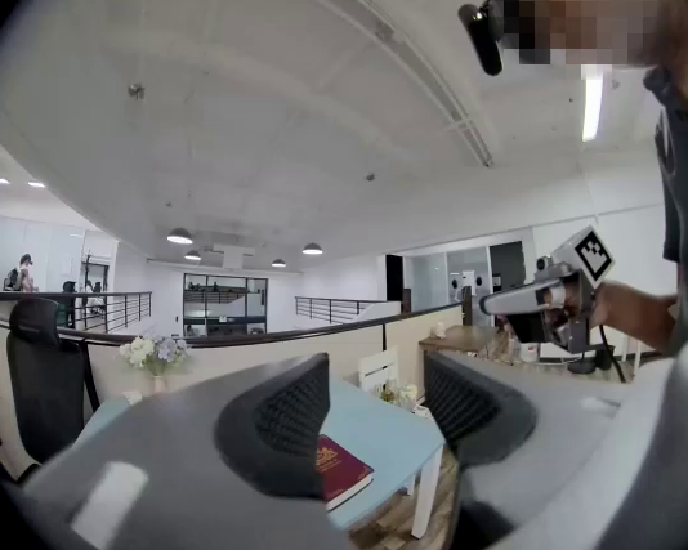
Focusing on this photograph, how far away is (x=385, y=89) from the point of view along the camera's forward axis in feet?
5.430

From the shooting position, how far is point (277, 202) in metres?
4.673

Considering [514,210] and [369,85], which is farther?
[514,210]

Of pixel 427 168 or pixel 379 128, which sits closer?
pixel 379 128

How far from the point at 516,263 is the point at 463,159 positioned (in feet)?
9.972

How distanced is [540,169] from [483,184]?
103.9 cm

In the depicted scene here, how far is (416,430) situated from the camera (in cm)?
56.2

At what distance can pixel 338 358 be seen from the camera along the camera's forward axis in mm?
1238

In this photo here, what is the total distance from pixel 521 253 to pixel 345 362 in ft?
16.696

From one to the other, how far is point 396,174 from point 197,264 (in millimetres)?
6577

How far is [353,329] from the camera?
1.338m

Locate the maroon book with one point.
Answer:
[339, 469]

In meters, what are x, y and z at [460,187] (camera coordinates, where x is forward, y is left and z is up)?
(3.032, -2.168, 1.645)

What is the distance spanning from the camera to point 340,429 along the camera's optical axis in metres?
0.620

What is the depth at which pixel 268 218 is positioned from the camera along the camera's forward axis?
541.3cm

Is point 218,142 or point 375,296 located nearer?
point 218,142

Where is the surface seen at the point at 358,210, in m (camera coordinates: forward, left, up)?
(5.012, -0.375, 1.725)

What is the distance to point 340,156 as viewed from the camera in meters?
3.023
